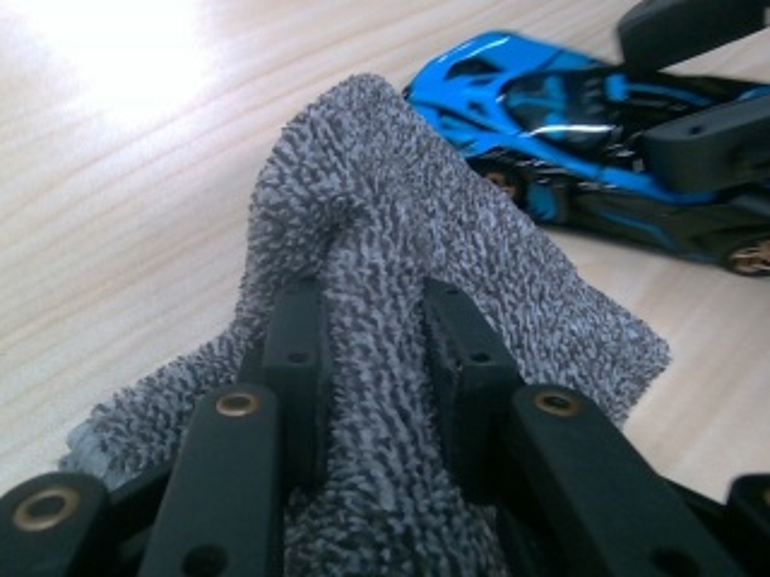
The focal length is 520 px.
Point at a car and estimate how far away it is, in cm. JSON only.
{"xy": [542, 111], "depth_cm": 16.5}
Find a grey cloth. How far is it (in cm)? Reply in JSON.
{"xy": [376, 215], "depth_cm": 9.9}
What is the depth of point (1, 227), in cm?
15.6
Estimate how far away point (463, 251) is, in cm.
11.0
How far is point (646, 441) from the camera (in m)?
0.140
